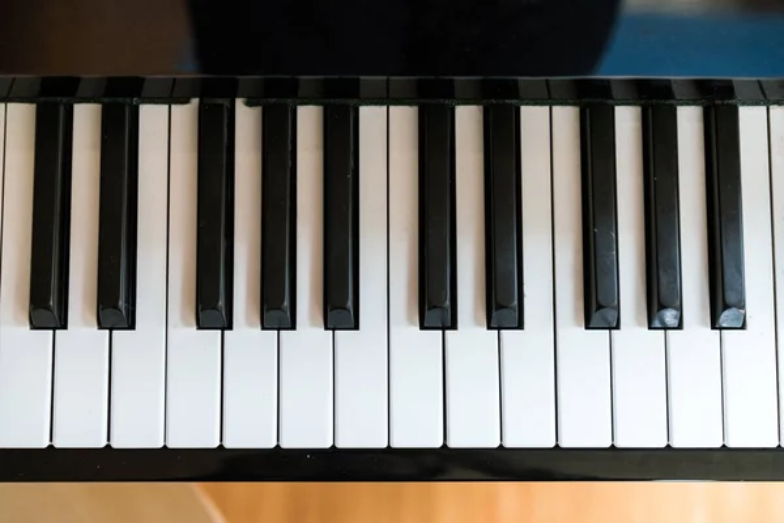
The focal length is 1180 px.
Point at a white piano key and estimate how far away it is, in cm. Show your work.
Position in the image: (182, 303)
Edge pixels: (182, 105), (192, 445)
Span in pixels = √((192 − 182)² + (445 − 105)²) = 340 px
Physical span ≈ 14.3 cm
Depth = focal length × physical span ÷ span in pixels = 1180 × 14.3 ÷ 340 = 49.6 cm
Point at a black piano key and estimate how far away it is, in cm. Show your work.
Position in the image: (214, 215)
Edge pixels: (212, 327), (217, 100)
Span in pixels = √((217 − 212)² + (327 − 100)²) = 227 px
Physical span ≈ 9.5 cm
Depth = focal length × physical span ÷ span in pixels = 1180 × 9.5 ÷ 227 = 49.4 cm
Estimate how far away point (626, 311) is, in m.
0.497
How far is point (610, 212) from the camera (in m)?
0.493
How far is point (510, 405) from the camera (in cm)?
49.7
